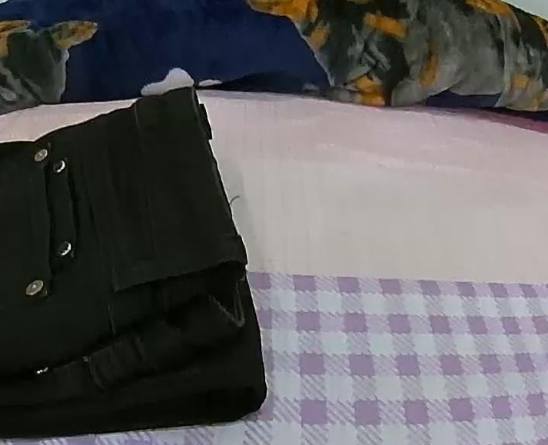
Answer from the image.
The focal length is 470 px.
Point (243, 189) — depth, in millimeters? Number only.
330
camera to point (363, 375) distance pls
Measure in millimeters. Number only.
220
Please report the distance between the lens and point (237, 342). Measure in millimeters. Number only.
193
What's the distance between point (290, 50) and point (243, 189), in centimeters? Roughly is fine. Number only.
16
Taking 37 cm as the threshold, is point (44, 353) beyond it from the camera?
Nope
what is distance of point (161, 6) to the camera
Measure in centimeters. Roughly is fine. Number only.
38
